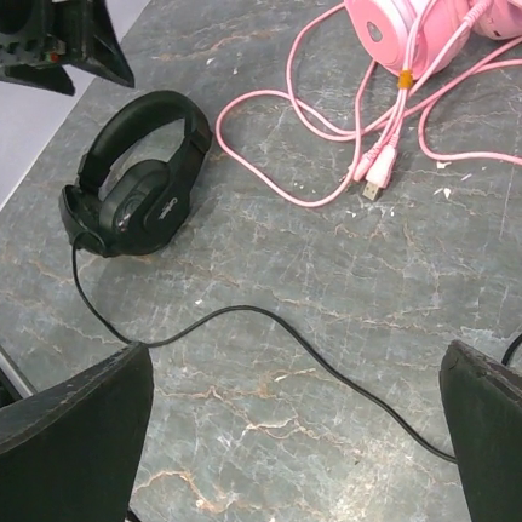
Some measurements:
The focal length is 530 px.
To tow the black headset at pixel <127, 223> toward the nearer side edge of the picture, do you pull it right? no
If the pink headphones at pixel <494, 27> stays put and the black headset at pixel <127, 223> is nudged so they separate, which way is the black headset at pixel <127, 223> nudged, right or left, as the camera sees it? left
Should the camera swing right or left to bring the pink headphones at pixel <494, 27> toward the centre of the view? right
